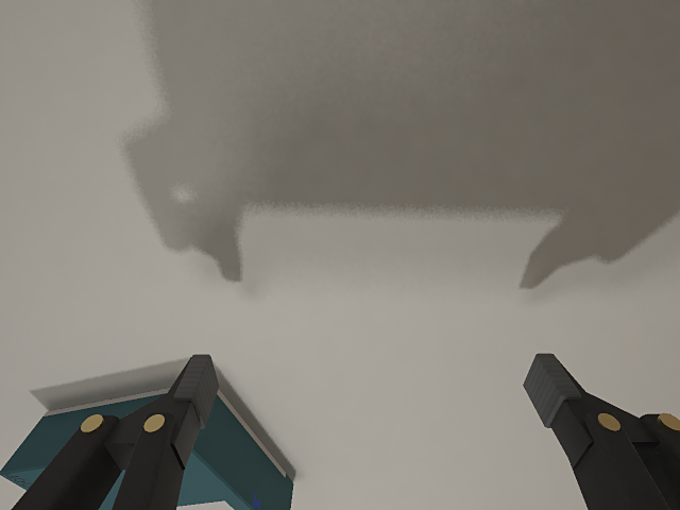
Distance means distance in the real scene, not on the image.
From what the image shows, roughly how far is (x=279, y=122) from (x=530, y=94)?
2.64 inches

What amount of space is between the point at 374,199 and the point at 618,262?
88 mm

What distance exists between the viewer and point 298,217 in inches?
4.43

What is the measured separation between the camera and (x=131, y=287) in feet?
0.427

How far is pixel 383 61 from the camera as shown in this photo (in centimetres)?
8.8

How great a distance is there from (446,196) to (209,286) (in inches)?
3.52

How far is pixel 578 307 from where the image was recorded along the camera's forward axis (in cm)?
13.1

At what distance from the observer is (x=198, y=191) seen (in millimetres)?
108

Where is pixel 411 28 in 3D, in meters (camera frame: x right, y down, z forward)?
(0.017, -0.055, 0.084)

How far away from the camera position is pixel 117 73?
9.1cm

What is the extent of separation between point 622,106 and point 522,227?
40mm

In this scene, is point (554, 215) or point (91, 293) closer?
point (554, 215)

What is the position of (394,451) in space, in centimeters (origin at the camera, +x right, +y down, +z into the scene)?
(3.0, 10.7, 19.0)

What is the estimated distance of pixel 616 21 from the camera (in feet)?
0.269

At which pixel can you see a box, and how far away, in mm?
(209,474), 146 mm

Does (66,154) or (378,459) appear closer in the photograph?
(66,154)

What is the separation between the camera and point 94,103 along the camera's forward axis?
9.5 centimetres

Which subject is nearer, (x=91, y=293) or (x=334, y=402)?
(x=91, y=293)
